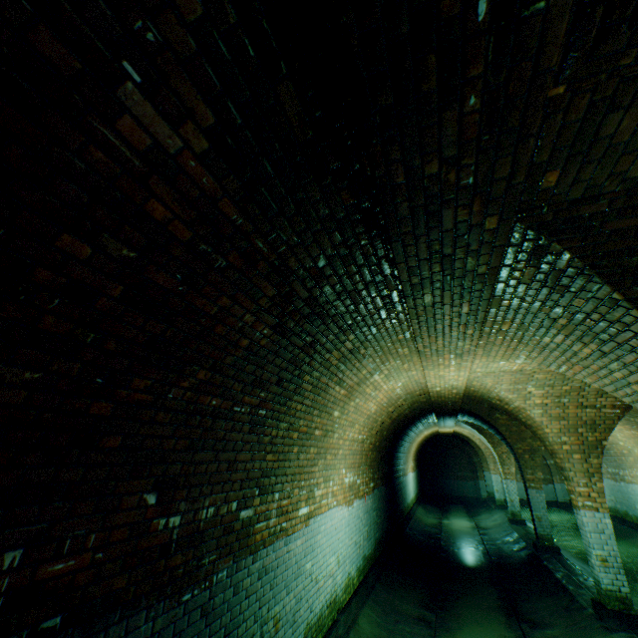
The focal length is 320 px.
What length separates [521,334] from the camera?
403 cm

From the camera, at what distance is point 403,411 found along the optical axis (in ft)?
31.6

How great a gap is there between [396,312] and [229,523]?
9.18 ft

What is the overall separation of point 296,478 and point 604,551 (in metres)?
6.57

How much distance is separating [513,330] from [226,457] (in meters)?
3.66

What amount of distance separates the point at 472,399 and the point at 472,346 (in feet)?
17.4

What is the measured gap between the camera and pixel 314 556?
4.91m

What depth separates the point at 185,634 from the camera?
2.50 m

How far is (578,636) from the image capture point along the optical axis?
19.2 ft

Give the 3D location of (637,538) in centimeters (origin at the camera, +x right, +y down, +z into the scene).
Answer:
(1303, 899, 1305)

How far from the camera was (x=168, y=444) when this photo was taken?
239 cm

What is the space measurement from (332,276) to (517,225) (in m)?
1.44

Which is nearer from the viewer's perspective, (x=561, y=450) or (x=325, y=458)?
(x=325, y=458)

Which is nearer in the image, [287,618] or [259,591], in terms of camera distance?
[259,591]

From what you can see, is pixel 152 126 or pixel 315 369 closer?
pixel 152 126

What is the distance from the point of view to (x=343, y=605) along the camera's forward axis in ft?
19.3

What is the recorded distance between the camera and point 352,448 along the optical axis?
7023mm

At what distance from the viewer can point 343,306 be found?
3238 mm

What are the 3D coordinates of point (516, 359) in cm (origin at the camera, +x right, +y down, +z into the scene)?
(302, 62, 488)

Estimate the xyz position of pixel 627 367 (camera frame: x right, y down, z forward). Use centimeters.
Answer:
(318, 50, 328)

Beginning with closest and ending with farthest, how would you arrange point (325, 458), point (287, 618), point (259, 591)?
point (259, 591) → point (287, 618) → point (325, 458)

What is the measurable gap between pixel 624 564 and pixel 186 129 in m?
17.0

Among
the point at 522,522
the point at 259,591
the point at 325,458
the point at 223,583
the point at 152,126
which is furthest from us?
the point at 522,522
